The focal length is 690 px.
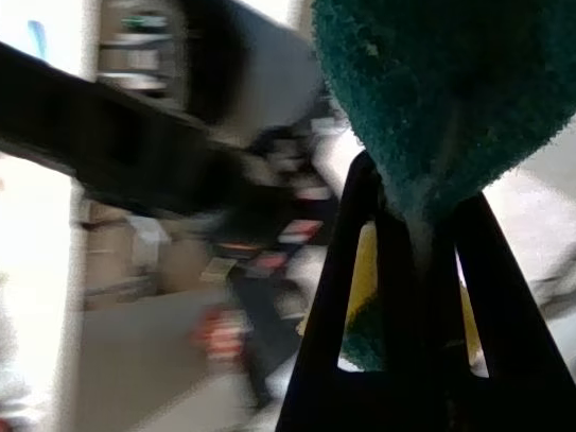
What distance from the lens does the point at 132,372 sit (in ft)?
6.692

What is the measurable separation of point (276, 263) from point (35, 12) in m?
0.883

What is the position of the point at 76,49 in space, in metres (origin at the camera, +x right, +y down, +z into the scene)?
(-0.348, -0.278, 1.167)

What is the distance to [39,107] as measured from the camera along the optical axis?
46.3 cm

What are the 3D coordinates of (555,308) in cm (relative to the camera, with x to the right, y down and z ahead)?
(44.8, 15.4, 111.5)

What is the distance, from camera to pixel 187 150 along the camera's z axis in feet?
1.809

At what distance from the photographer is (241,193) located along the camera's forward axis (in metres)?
0.604

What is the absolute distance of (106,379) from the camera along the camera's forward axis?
1.975 m

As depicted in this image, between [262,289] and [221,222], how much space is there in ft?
0.299

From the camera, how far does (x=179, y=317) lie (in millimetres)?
2331

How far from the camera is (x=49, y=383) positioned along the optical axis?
1522 millimetres

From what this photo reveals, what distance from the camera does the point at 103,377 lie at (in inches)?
77.58

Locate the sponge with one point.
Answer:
(489,3)

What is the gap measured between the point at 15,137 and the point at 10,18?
107.5cm
